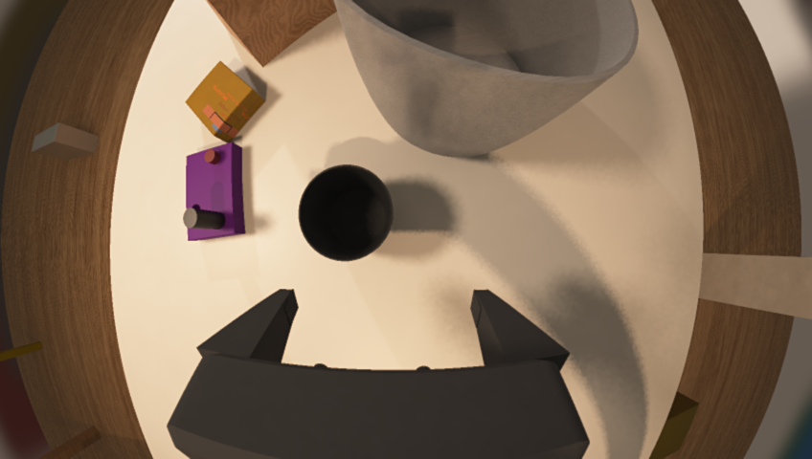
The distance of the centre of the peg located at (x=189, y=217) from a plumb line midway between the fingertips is 17.3 centimeters.
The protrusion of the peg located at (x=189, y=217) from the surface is 4.4 centimeters.
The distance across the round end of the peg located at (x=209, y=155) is 1.3 centimeters.
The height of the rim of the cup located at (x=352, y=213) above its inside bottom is 5.8 centimeters.
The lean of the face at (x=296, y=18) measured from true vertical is 0 degrees.
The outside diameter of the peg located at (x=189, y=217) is 1.7 centimeters.
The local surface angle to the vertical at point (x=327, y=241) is 9 degrees.
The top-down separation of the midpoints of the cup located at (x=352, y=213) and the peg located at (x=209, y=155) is 15.7 centimeters.
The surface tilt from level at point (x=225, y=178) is 0 degrees.
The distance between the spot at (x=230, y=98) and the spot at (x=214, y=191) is 9.5 centimeters.
